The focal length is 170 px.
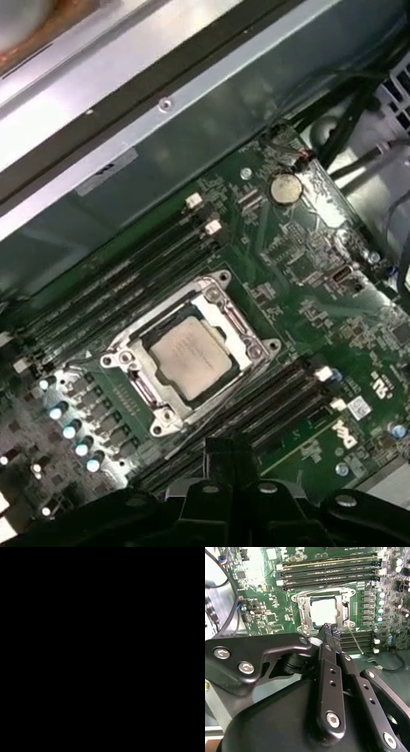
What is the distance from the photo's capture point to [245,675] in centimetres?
6.9

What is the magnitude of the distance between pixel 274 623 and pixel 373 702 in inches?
9.73

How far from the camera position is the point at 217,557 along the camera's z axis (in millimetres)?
236

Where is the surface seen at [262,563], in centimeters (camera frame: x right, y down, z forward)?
(-6.6, -12.7, 25.1)

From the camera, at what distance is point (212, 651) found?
7.2cm

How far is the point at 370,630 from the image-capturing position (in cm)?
29.7

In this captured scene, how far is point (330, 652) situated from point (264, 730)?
7.2 cm

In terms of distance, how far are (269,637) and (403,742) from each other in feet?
0.291

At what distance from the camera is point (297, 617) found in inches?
11.54

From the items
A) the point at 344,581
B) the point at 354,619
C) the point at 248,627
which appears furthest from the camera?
the point at 248,627

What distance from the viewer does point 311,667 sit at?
0.375ft

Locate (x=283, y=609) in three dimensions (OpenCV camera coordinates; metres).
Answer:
(-0.040, -0.067, 0.288)

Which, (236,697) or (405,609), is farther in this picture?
(405,609)

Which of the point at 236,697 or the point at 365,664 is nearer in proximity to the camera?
the point at 236,697

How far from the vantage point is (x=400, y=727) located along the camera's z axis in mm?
88

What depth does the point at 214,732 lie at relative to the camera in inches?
8.80

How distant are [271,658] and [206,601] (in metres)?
0.275

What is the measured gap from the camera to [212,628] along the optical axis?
231 millimetres

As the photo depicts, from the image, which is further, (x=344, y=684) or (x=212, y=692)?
(x=344, y=684)

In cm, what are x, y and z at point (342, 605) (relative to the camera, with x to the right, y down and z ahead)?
(5.4, -6.9, 26.5)

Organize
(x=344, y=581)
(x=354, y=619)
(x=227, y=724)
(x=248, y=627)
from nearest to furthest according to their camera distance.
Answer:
1. (x=227, y=724)
2. (x=344, y=581)
3. (x=354, y=619)
4. (x=248, y=627)

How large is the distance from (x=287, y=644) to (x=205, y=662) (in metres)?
0.044
